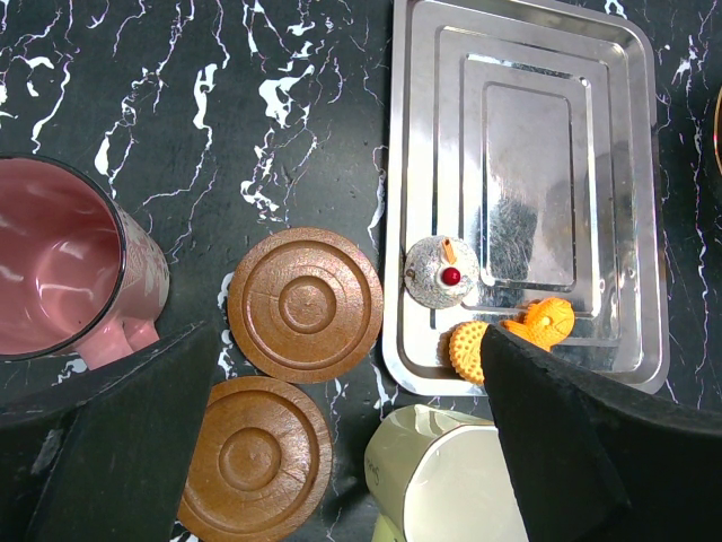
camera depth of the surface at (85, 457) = 74 millimeters.
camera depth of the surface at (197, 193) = 312 millimeters.
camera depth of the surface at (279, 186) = 326 millimeters.
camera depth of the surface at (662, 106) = 422 millimeters.
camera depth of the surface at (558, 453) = 93 millimeters.
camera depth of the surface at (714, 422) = 67 millimeters.
